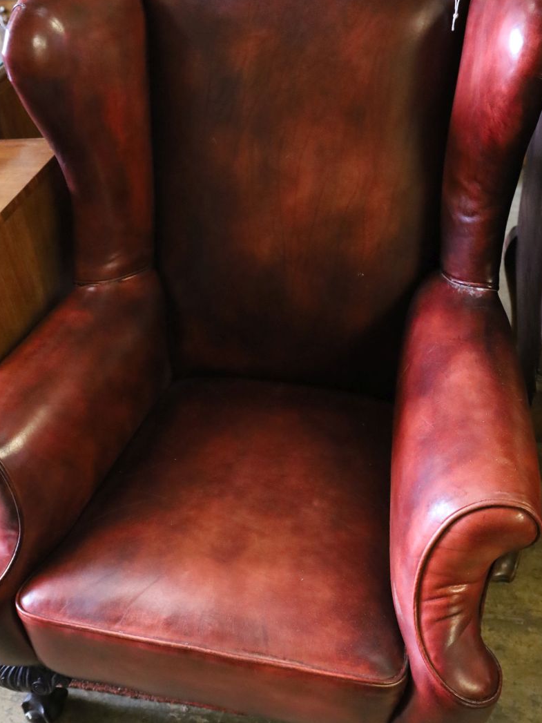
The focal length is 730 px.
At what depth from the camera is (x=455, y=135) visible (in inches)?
41.3

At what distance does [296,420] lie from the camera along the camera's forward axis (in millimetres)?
1195

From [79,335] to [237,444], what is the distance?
0.98ft

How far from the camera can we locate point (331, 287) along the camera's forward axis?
119cm

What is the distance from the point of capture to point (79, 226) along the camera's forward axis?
1171mm

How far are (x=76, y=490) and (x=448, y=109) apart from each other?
2.56ft

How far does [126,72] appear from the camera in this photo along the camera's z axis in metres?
1.11

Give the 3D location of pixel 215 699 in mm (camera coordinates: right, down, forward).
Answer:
(-72, 442, 946)

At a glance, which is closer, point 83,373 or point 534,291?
point 83,373

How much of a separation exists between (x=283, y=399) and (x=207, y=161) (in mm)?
415

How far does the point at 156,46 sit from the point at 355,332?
56cm

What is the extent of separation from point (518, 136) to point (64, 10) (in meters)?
0.66

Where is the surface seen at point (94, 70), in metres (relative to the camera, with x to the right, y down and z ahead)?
(-0.26, -0.43, 1.07)

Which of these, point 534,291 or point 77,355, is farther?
point 534,291

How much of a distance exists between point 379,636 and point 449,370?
0.35m

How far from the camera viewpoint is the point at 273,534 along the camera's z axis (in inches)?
39.0

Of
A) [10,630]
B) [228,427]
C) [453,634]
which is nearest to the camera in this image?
[453,634]

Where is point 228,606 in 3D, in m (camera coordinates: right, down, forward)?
(-0.05, 0.31, 0.90)

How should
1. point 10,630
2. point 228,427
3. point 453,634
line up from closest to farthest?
point 453,634 → point 10,630 → point 228,427

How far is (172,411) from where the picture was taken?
1246mm

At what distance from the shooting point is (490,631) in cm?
131

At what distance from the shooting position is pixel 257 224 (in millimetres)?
1184
